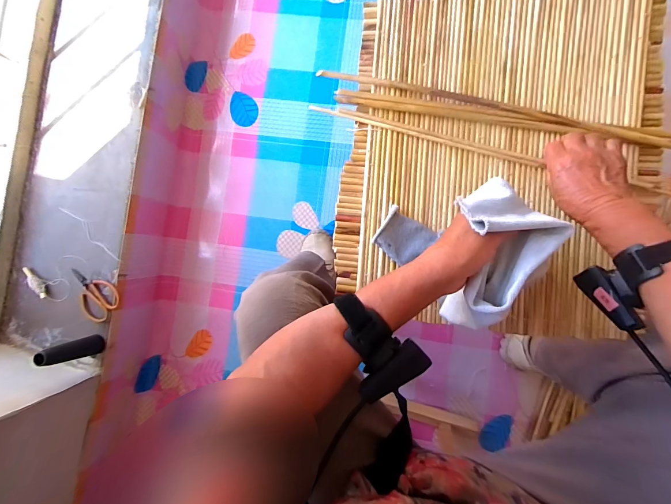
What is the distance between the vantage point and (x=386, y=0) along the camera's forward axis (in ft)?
1.57

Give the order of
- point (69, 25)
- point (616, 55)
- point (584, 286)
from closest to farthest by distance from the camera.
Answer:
point (584, 286)
point (616, 55)
point (69, 25)

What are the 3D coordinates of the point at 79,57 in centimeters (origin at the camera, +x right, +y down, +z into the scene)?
(-53.2, -40.5, 63.3)

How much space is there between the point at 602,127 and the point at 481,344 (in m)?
0.48

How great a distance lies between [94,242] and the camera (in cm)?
60.0

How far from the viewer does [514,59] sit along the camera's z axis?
1.546ft

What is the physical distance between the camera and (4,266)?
629mm

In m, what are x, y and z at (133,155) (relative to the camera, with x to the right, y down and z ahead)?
(-0.396, -0.191, 0.610)

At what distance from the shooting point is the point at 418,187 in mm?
484

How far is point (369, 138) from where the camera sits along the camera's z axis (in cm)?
48.3

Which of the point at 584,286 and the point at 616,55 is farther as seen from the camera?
the point at 616,55

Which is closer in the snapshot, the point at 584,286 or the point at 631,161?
the point at 584,286

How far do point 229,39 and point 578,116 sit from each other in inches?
29.28

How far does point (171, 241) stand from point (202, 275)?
13.7cm

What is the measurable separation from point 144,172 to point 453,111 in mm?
590

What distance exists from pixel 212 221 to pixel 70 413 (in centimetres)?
48.6

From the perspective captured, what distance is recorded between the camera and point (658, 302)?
0.30 m

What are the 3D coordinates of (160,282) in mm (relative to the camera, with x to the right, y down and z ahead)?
(-415, 70, 750)

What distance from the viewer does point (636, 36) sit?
1.492 ft

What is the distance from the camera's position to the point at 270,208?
821mm

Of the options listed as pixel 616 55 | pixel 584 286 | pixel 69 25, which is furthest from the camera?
pixel 69 25

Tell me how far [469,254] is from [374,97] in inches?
11.91

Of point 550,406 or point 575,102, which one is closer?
point 575,102
